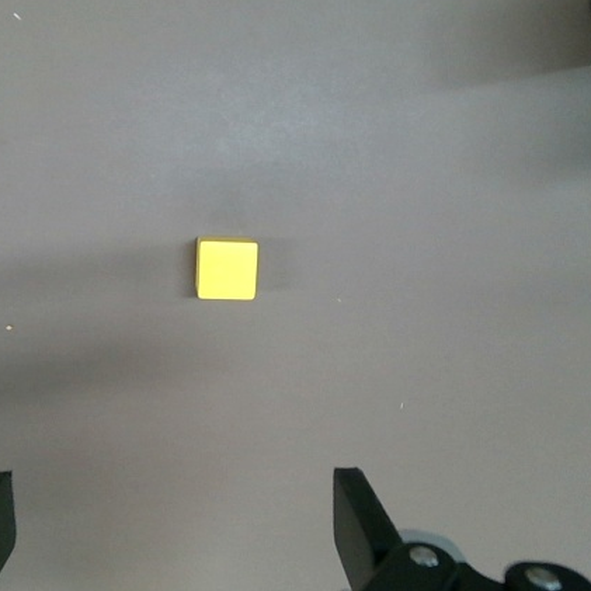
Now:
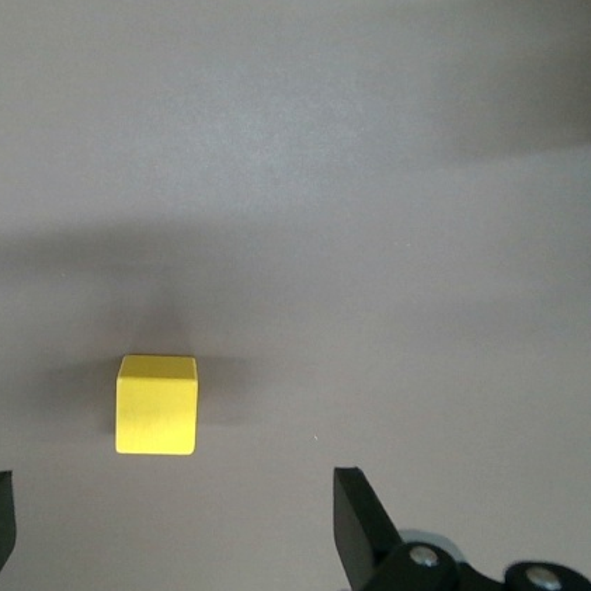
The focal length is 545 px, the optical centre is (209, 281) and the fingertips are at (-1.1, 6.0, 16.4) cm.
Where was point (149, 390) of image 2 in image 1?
[222, 249]
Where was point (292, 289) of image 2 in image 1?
[323, 187]
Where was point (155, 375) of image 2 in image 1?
[225, 240]
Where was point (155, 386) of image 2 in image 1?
[226, 245]
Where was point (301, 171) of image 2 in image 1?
[327, 98]
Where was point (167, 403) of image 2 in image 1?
[235, 260]
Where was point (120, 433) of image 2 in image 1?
[200, 283]
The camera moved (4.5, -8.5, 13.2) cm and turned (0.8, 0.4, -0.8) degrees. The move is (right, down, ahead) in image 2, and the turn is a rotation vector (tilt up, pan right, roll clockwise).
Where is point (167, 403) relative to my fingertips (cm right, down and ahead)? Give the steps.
Same point in image 1: (235, 260)
Lens distortion: small
Corrected for the turn = (235, 260) rotated by (-0.8, -0.4, 0.8) degrees = (231, 268)
Parallax in y = 268 - 403 = -135 px
Pixels from centre = 268 - 281 = -13 px
Depth = (focal length × move down - pixels from centre × move ahead) / parallax = (545 × (-8.5) - (-13) × 13.2) / (-135) = (-4632.5 - (-171.6)) / (-135) = -4460.9 / (-135) = 33.0 cm
Right of the camera = (x - centre x) × depth / focal length = (167 - 209) × 33.0 / 545 = -2.5 cm
Down from the camera = (y - centre y) × depth / focal length = (403 - 281) × 33.0 / 545 = 7.4 cm
From the fingertips = (right, down, depth) - fingertips = (-2.5, 7.4, 33.0) - (-1.1, 6.0, 16.4) = (-1.4, 1.4, 16.6) cm
If I closed now, would that point be between the fingertips? no
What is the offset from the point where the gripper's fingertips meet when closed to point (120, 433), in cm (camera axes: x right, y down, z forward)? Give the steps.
Same point in image 1: (200, 283)
Lens distortion: small
Corrected for the turn = (200, 283) rotated by (-0.8, -0.4, 0.8) degrees = (196, 290)
Parallax in y = 290 - 433 = -143 px
Pixels from centre = 290 - 281 = 9 px
Depth = (focal length × move down - pixels from centre × move ahead) / parallax = (545 × (-8.5) - 9 × 13.2) / (-143) = (-4632.5 - 118.8) / (-143) = -4751.3 / (-143) = 33.2 cm
Right of the camera = (x - centre x) × depth / focal length = (120 - 209) × 33.2 / 545 = -5.4 cm
Down from the camera = (y - centre y) × depth / focal length = (433 - 281) × 33.2 / 545 = 9.3 cm
From the fingertips = (right, down, depth) - fingertips = (-5.4, 9.3, 33.2) - (-1.1, 6.0, 16.4) = (-4.3, 3.3, 16.8) cm
If I closed now, would that point be between the fingertips? no
